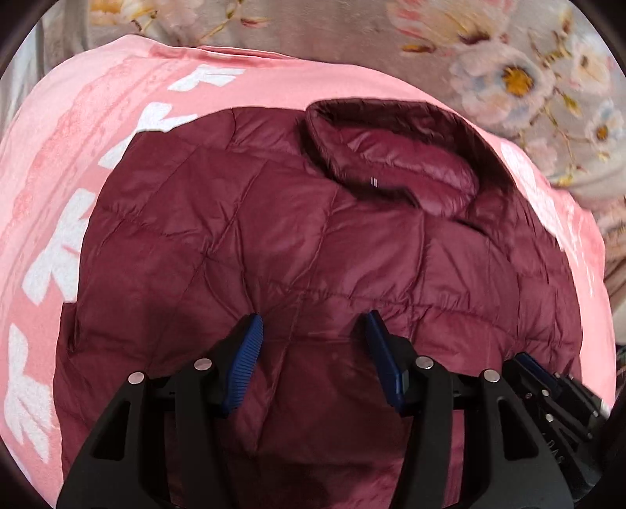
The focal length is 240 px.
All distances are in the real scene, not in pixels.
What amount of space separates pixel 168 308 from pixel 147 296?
0.017 metres

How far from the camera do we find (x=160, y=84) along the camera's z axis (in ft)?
0.740

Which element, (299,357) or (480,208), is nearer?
(299,357)

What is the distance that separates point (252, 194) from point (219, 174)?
1.37 inches

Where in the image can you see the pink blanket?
(78, 157)

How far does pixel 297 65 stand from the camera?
0.292 meters

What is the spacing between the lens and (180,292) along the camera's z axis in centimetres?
12.1

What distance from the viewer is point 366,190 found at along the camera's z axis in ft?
0.570

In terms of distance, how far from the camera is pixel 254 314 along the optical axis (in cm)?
10.8

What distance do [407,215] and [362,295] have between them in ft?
0.233

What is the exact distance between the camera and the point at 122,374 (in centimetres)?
8.9

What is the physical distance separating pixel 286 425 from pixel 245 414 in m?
0.021

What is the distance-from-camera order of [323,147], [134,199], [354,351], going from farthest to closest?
1. [323,147]
2. [134,199]
3. [354,351]

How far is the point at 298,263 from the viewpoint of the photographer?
0.140m

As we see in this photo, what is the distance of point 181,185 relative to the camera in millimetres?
155

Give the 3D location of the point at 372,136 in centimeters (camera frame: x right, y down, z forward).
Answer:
(6.2, -12.1, 22.2)

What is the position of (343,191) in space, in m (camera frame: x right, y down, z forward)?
(0.023, -0.047, 0.175)

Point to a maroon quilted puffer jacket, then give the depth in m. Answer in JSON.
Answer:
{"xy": [297, 243], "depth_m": 0.147}

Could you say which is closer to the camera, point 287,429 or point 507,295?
point 287,429
